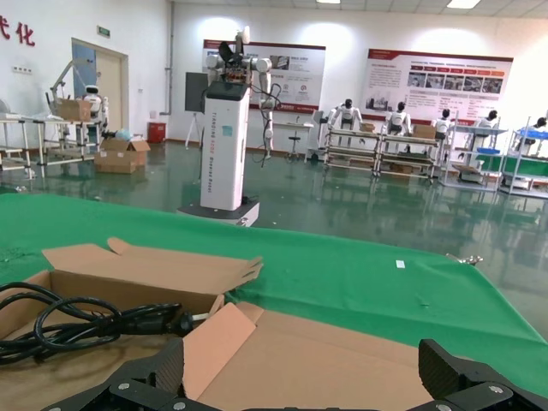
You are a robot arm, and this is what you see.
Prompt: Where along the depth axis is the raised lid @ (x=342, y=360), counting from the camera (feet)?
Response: 1.3 ft.

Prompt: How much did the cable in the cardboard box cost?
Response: The photo can't show what the cable cost, so I can't tell.

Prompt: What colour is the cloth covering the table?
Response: Bright green

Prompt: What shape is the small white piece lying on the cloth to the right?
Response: It looks like a small rectangle.

